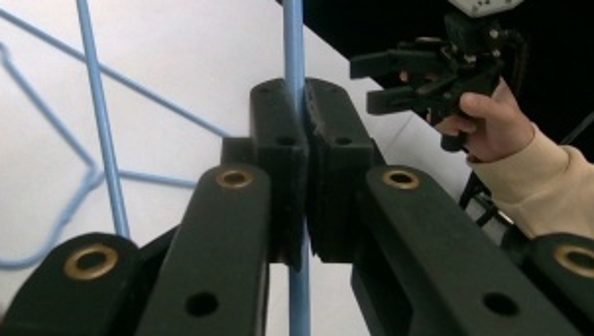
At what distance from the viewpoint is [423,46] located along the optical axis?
0.451 m

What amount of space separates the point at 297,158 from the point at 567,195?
0.448 m

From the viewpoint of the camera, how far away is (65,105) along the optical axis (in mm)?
339

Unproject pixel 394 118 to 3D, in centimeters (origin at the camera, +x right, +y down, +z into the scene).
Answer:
(12.7, -6.5, 57.0)

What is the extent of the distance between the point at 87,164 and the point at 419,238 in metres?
0.310

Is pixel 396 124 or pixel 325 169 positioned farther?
pixel 396 124

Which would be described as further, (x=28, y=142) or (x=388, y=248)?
(x=28, y=142)

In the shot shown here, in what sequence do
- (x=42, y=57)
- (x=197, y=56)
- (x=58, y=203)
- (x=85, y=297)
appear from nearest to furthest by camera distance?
(x=85, y=297) < (x=58, y=203) < (x=42, y=57) < (x=197, y=56)

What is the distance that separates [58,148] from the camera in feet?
1.026

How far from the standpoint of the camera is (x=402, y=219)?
0.071 m

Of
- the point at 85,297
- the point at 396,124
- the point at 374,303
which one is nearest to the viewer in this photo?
the point at 85,297

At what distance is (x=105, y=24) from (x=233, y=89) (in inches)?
5.78

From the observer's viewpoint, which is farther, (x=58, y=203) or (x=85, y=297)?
(x=58, y=203)

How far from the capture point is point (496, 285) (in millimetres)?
58

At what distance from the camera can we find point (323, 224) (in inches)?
3.58

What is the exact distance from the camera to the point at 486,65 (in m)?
0.397

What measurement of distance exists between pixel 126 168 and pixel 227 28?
256 mm

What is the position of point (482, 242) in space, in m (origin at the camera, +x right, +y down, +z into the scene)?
(0.028, 0.011, 0.066)

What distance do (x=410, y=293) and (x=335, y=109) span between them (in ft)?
0.164

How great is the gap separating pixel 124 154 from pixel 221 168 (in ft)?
0.938

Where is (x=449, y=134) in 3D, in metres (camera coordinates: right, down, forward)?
(0.160, -0.036, 0.461)

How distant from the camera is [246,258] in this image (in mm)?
61

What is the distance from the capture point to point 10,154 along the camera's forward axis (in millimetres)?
292
